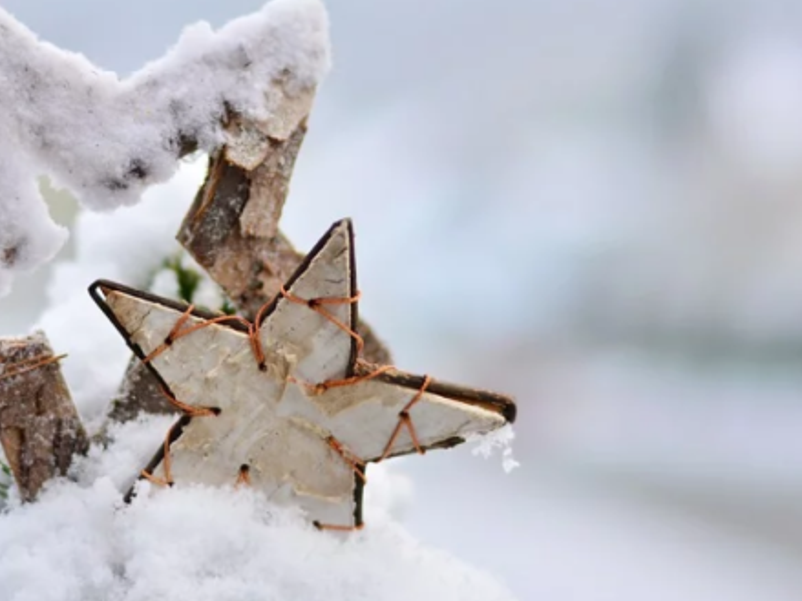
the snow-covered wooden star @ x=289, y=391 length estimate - 10.0 cm
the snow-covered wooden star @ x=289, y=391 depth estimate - 26.2 cm
